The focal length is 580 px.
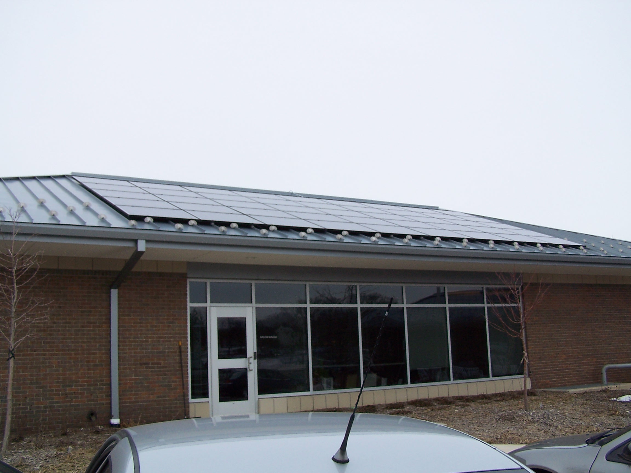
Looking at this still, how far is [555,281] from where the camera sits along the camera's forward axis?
16312mm

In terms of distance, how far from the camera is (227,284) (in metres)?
12.2

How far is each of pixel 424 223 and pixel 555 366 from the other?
536 cm

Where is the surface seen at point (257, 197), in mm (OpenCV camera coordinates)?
(-1598, -1066, 15836)

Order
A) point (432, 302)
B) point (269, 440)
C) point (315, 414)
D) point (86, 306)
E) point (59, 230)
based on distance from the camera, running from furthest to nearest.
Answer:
point (432, 302) > point (86, 306) > point (59, 230) > point (315, 414) > point (269, 440)

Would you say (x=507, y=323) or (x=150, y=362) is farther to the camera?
(x=507, y=323)

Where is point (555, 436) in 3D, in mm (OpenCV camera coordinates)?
(4078, 3406, 9867)

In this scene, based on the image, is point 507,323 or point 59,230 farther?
point 507,323

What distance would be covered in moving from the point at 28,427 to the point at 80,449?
1677mm

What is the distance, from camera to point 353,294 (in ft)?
44.1

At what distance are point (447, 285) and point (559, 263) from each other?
2.78m

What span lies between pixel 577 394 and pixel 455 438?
44.7 feet

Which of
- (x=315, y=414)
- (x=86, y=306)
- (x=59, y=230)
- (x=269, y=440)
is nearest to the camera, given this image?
(x=269, y=440)

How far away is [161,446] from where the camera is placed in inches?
98.8

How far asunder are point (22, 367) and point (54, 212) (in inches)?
113

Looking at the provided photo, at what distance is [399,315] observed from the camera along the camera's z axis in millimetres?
13930

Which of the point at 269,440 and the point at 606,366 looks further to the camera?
the point at 606,366

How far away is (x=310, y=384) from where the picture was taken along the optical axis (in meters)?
12.6

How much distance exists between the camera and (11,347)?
341 inches

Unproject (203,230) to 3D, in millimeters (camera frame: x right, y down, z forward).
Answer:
(-1992, -110, 10320)

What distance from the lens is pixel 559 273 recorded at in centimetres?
1609

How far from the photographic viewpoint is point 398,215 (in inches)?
643

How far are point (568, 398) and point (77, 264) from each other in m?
11.5
